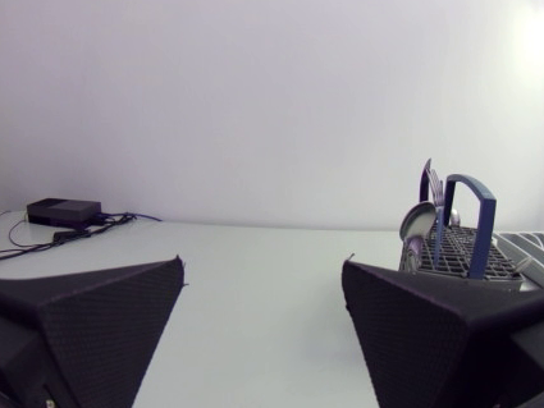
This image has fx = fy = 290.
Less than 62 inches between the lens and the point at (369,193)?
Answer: yes
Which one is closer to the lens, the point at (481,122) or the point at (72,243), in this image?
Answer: The point at (72,243), it seems.
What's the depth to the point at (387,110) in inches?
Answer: I'd say 29.2 inches.
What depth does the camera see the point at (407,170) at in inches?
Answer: Roughly 30.6 inches from the viewpoint.
